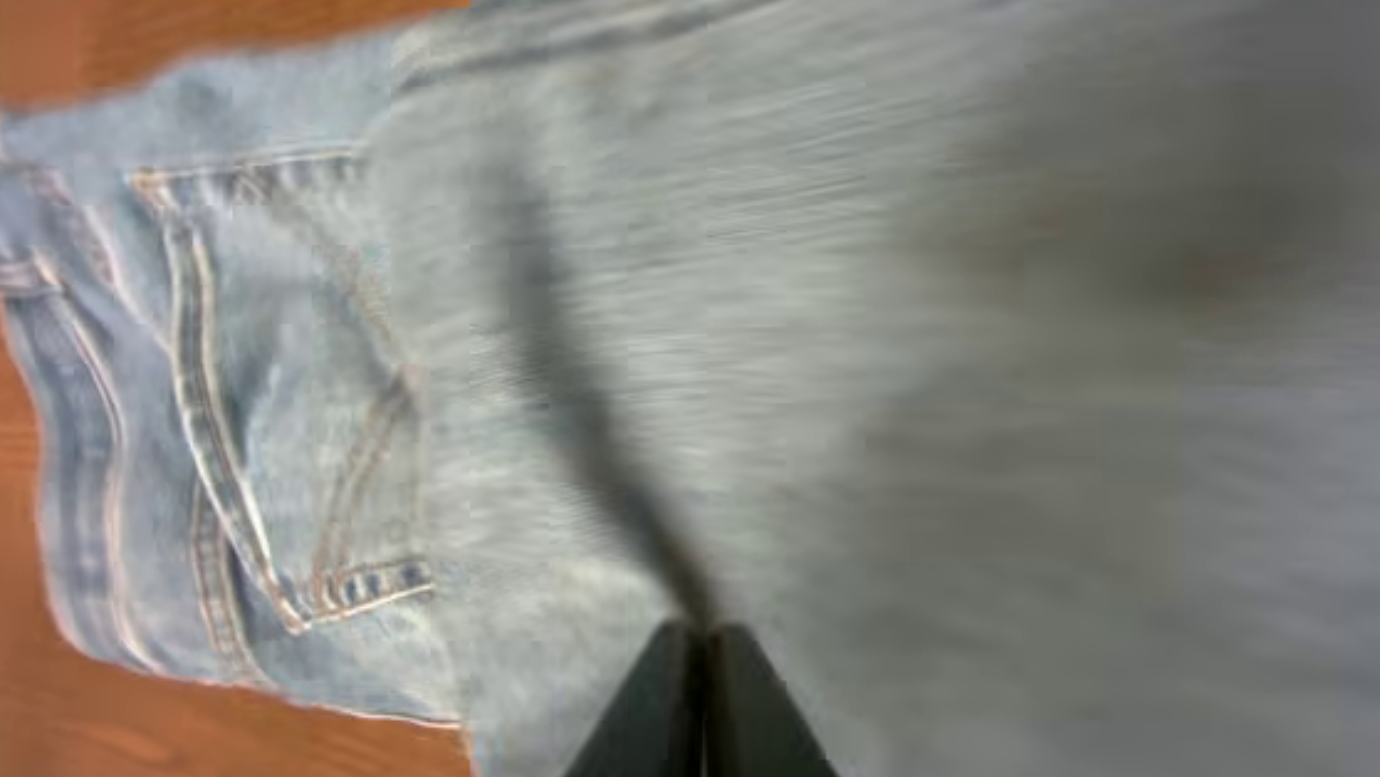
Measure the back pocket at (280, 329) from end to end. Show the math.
True size ≈ 13.4 cm
Edges: (247, 161), (337, 617)
Apparent size = √((337 − 247)² + (617 − 161)²) = 465 px
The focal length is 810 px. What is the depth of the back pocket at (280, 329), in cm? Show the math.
Depth = focal length × true size ÷ apparent size = 810 × 13.4 ÷ 465 = 23.3 cm
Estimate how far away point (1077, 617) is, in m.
0.170
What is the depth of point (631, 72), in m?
0.186
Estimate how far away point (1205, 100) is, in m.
0.141
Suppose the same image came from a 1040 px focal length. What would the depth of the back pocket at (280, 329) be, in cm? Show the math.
Depth = focal length × true size ÷ apparent size = 1040 × 13.4 ÷ 465 = 30.0 cm
